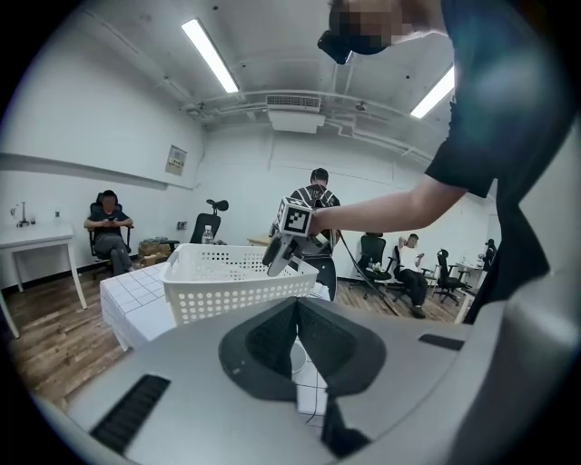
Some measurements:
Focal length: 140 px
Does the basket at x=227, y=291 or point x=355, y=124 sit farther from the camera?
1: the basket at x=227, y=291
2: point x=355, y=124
2
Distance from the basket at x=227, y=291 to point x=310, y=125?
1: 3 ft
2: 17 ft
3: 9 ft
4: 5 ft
3
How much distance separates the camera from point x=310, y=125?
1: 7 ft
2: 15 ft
1
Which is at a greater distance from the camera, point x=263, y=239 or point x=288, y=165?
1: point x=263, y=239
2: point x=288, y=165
2
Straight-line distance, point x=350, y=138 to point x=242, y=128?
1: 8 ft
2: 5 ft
1
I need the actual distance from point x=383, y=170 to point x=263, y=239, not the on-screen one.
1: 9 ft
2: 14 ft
1
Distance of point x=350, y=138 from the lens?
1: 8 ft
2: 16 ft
1
